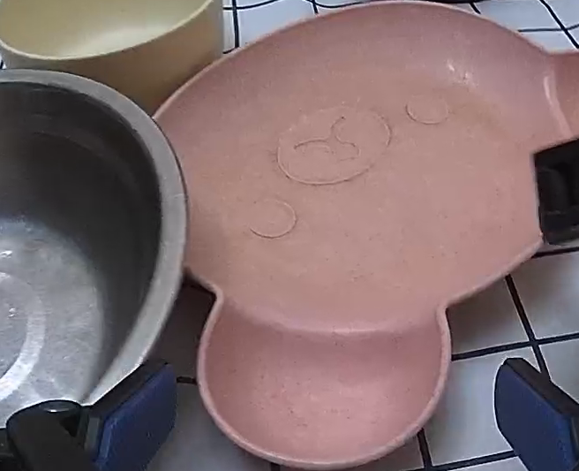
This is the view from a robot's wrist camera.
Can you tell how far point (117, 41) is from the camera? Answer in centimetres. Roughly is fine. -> 33 centimetres
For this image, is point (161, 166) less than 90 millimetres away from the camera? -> No
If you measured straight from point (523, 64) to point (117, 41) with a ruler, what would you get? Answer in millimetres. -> 207 millimetres
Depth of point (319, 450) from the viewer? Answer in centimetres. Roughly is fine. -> 17 centimetres
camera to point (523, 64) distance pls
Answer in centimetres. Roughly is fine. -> 28 centimetres
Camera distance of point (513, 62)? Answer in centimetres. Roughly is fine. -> 29 centimetres
